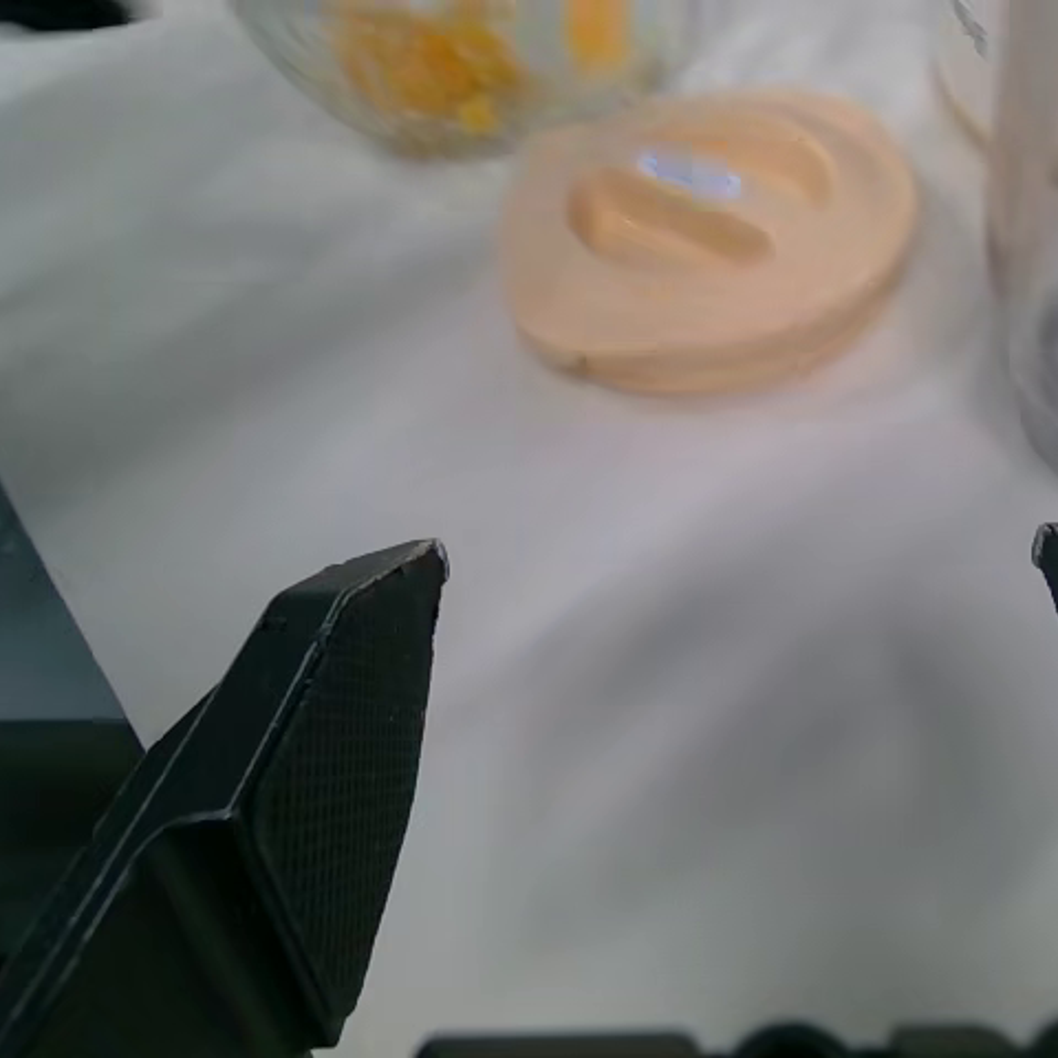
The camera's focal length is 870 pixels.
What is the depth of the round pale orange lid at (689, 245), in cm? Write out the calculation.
Physical span ≈ 12.5 cm
Endpoints: (502, 264), (915, 224)
Span in the image = √((915 - 502)² + (264 - 224)²) = 415 px
Depth = focal length × physical span / span in the image = 870 × 12.5 / 415 = 26.2 cm
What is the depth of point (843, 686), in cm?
18.4
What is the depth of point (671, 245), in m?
0.28
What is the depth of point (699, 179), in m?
0.28
